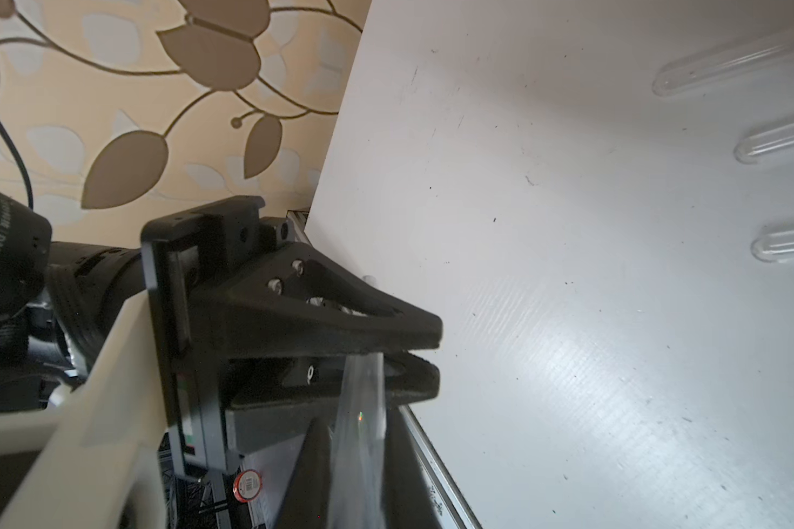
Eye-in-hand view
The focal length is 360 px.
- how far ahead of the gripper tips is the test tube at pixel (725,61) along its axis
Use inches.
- 6.1 in
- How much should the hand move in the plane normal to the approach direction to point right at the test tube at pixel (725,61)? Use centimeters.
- 20.4 cm to the right, 7.7 cm up
